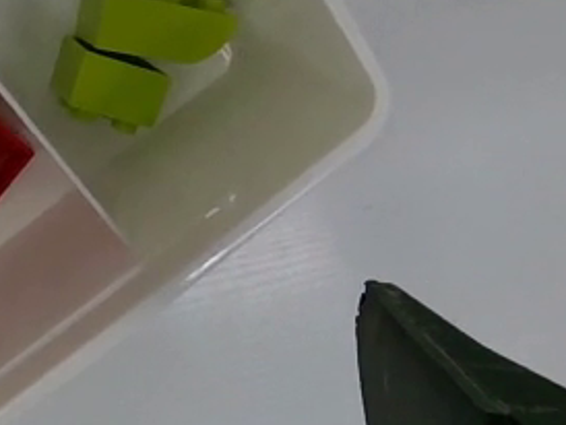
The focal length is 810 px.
Query: In three-dimensional space, how far apart are the spot at (343, 337) and the spot at (327, 225)?
Result: 60mm
Query: Out of the spot at (292, 87) and the spot at (323, 308), which one is the farther away?
Result: The spot at (323, 308)
Query: Has the spot at (327, 225) got more than 900mm of space between it and the camera? (Y/N)
Result: N
